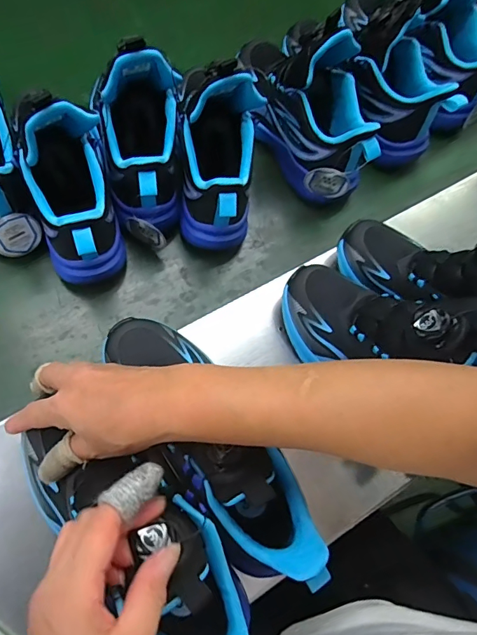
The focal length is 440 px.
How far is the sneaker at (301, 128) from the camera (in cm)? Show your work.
Opposite edges: (300, 50), (333, 203)
True span across the line of sight ≈ 17.7 cm
Span in the image = sqrt((333 - 300)^2 + (203 - 50)^2) = 157 px
Depth = focal length * true span / span in the image = 440 * 17.7 / 157 = 49.6 cm
